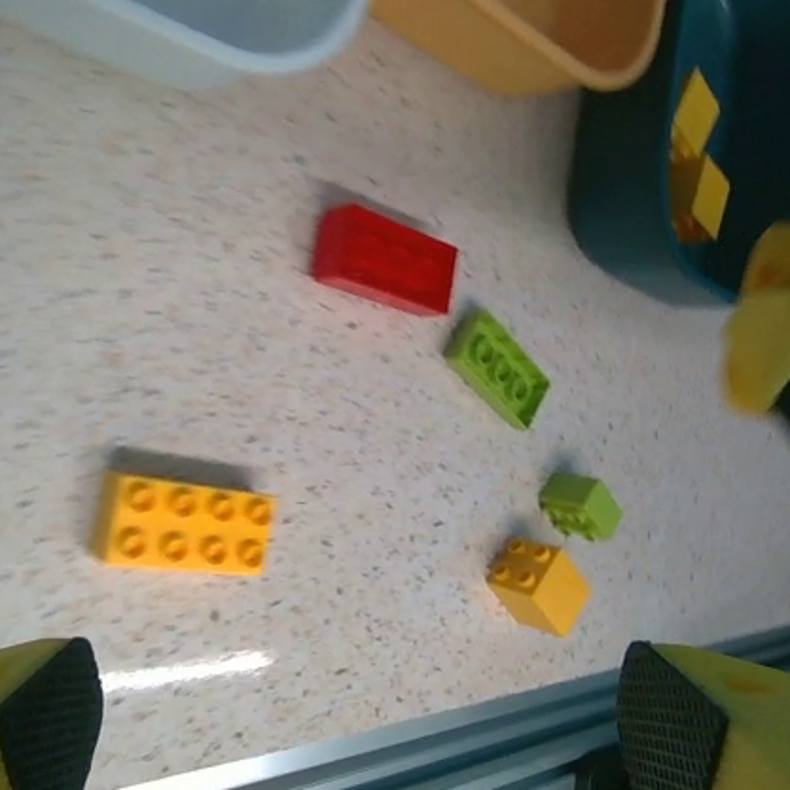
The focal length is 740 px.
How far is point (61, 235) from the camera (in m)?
0.256
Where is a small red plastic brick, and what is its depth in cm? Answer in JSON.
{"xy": [372, 256], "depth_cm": 30.8}
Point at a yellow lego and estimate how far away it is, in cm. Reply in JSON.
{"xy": [161, 523], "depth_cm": 26.2}
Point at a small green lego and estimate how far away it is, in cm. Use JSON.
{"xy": [489, 360], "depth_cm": 36.9}
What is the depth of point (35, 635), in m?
0.257
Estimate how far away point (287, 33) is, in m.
0.263
